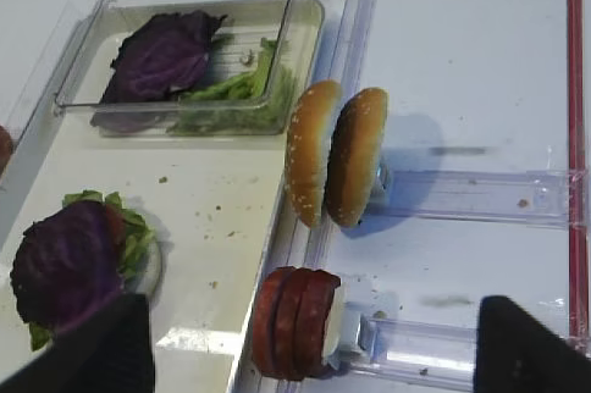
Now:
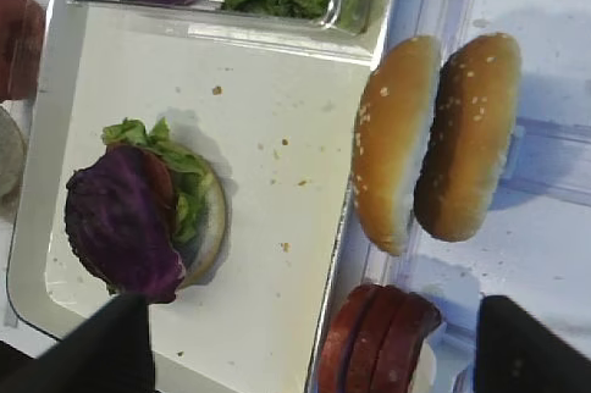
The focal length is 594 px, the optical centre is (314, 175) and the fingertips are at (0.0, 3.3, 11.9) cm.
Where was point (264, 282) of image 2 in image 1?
[193, 317]
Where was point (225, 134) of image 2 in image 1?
[166, 210]
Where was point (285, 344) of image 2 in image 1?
[207, 369]
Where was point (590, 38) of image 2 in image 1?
[428, 126]
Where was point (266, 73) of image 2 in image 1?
[206, 164]
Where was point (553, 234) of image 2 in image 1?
[420, 240]
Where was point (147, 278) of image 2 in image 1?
[88, 302]
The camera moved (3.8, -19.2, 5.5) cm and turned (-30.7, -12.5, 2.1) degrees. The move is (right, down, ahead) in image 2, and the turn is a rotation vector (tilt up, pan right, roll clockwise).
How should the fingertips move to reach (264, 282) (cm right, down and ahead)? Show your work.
Match in image 1: (193, 317)
Lens distortion: small
Without the rotation = (193, 317) rotated by (30.7, 12.5, -2.1) degrees = (326, -8)
Parallax in y = -8 - 282 = -290 px
Pixels from centre = -8 - 175 = -183 px
Depth = (focal length * move down - pixels from centre * move ahead) / parallax = (594 * (-19.2) - (-183) * 5.5) / (-290) = (-11404.8 - (-1006.5)) / (-290) = -10398.3 / (-290) = 35.9 cm
Right of the camera = (x - centre x) * depth / focal length = (264 - 314) * 35.9 / 594 = -3.0 cm
Down from the camera = (y - centre y) * depth / focal length = (282 - 175) * 35.9 / 594 = 6.5 cm
Offset = (right, down, depth) - fingertips = (-3.0, 6.5, 35.9) - (0.0, 3.3, 11.9) = (-3.0, 3.2, 24.0) cm
Between the fingers? no
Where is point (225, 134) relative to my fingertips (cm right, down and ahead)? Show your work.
Match in image 1: (166, 210)
Lens distortion: small
Without the rotation = (166, 210) rotated by (30.7, 12.5, -2.1) degrees = (287, -125)
Parallax in y = -125 - 134 = -259 px
Pixels from centre = -125 - 175 = -300 px
Depth = (focal length * move down - pixels from centre * move ahead) / parallax = (594 * (-19.2) - (-300) * 5.5) / (-259) = (-11404.8 - (-1650)) / (-259) = -9754.8 / (-259) = 37.7 cm
Right of the camera = (x - centre x) * depth / focal length = (225 - 314) * 37.7 / 594 = -5.6 cm
Down from the camera = (y - centre y) * depth / focal length = (134 - 175) * 37.7 / 594 = -2.6 cm
Offset = (right, down, depth) - fingertips = (-5.6, -2.6, 37.7) - (0.0, 3.3, 11.9) = (-5.6, -5.9, 25.8) cm
Between the fingers? no
